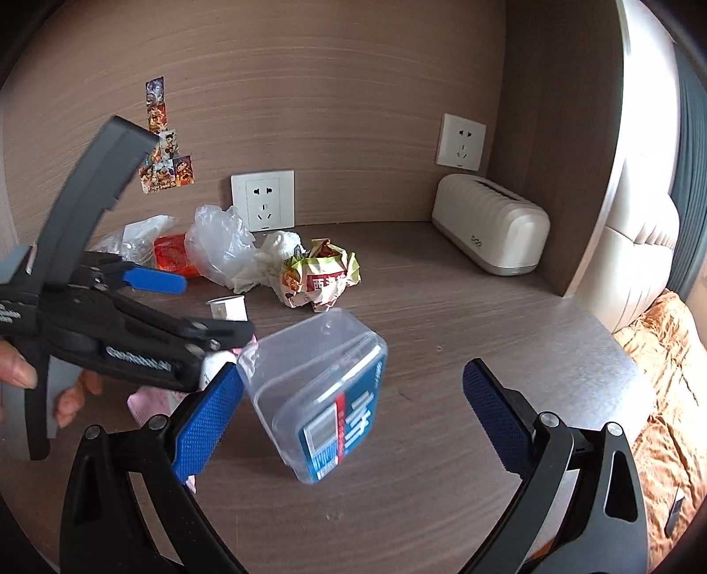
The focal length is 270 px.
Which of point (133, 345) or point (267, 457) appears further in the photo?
point (267, 457)

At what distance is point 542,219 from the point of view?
27.8 centimetres

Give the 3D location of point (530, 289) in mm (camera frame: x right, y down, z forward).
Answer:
(230, 0, 298)

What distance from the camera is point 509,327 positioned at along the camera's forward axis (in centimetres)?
24.1

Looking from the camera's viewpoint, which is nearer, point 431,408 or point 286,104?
point 431,408

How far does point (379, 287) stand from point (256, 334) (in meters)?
0.132

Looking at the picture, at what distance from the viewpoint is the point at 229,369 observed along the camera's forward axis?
9.8cm

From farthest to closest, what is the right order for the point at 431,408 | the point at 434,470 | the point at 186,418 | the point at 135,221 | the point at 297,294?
the point at 135,221
the point at 297,294
the point at 431,408
the point at 434,470
the point at 186,418

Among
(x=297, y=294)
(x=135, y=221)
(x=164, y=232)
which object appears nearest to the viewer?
(x=297, y=294)

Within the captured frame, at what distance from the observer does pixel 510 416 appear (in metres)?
0.070

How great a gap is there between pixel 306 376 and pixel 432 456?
11.1 centimetres

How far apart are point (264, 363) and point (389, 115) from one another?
359 mm

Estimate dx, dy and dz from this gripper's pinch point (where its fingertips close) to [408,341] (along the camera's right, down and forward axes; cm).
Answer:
(4.6, 0.7, 9.1)

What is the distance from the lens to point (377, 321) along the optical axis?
0.781 feet

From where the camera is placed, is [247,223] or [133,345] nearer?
[133,345]

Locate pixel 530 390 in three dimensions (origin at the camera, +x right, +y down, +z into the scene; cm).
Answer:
(14.8, 8.4, 17.9)

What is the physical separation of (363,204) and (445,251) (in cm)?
13.9

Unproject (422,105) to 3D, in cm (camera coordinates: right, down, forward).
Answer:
(10.0, -26.4, 31.5)

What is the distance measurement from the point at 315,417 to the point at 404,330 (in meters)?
0.156

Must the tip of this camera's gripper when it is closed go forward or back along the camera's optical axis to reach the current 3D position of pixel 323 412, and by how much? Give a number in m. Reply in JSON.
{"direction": "back", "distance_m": 0.041}

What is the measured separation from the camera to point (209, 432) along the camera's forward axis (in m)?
0.076

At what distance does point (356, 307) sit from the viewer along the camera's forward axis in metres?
0.251

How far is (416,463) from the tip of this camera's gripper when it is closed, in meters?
0.078

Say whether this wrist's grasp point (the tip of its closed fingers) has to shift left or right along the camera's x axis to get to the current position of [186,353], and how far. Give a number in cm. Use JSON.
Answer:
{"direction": "left", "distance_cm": 6.5}

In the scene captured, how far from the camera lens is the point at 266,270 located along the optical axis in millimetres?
263

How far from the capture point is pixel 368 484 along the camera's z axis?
125 millimetres

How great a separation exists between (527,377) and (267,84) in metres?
0.423
